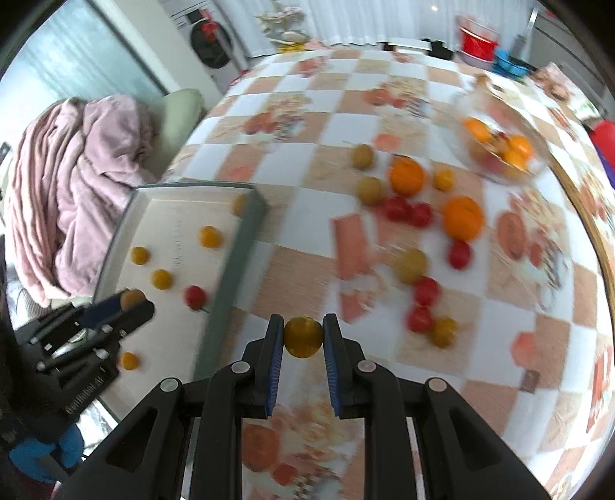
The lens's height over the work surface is 18.5 cm.
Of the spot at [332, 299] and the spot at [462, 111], the spot at [462, 111] is higher.
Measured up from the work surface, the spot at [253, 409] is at 11.8 cm.
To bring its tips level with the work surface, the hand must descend 5.6 cm.
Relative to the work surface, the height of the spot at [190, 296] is 2.2 cm.
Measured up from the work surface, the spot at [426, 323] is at 1.7 cm.
